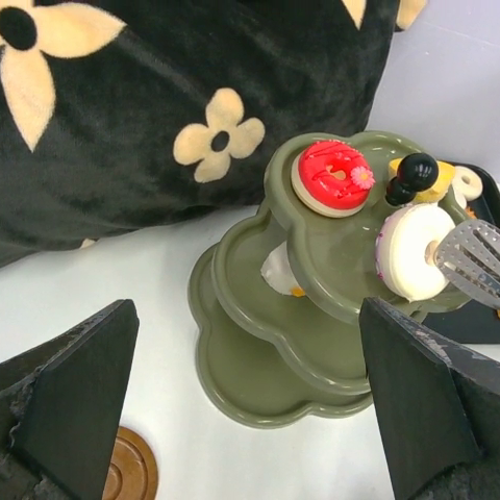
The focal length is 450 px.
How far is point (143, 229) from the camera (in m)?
0.607
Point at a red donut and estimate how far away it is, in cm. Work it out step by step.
Position in the image: (330, 176)
Edges: (298, 159), (367, 198)
Apparent span = √((367 - 298)² + (198 - 159)²) = 79 px
Actual span ≈ 6.4 cm
Depth = focal length · actual span / apparent span = 450 · 6.4 / 79 = 36.5 cm
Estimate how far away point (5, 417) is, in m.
0.070
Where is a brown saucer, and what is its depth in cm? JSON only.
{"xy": [131, 479], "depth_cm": 44.7}
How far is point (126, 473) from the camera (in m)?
0.449
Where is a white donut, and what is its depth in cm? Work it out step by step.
Position in the image: (417, 226)
Edges: (407, 299), (419, 205)
Apparent span = √((419 - 407)² + (299 - 205)²) = 95 px
Actual span ≈ 6.7 cm
Depth = focal length · actual span / apparent span = 450 · 6.7 / 95 = 31.7 cm
